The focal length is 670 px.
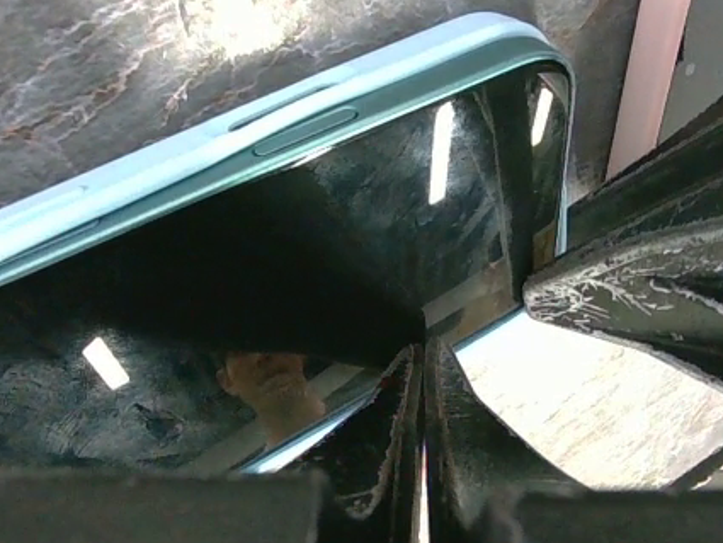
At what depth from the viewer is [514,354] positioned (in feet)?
0.616

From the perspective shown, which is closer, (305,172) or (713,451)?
(305,172)

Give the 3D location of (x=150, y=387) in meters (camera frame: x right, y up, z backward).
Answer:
(-0.036, -0.020, -0.120)

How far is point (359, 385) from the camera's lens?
0.148 m

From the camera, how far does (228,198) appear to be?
0.341 ft

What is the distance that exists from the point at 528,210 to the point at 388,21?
4.8 cm

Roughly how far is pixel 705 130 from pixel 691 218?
25mm

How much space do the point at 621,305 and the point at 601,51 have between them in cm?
5.6

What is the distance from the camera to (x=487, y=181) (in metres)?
0.127

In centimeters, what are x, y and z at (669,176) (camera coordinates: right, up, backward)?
(6.3, 2.0, -13.2)

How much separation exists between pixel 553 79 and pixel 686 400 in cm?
19.5

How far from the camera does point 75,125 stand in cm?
10.4

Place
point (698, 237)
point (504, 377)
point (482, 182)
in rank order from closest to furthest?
point (698, 237), point (482, 182), point (504, 377)

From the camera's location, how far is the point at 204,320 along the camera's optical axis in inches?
4.61

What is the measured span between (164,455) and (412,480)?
2.54 inches

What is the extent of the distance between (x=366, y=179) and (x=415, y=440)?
4.4 centimetres

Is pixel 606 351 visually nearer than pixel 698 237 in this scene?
No

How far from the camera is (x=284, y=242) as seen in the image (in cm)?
11.4

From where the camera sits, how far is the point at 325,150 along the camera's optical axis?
10.6 cm

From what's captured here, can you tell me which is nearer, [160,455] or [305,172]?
[305,172]

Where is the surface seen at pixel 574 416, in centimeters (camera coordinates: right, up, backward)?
(7.3, -4.9, -22.2)

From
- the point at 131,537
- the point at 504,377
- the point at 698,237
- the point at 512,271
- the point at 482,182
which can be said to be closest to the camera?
the point at 131,537

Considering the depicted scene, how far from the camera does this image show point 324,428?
0.491ft
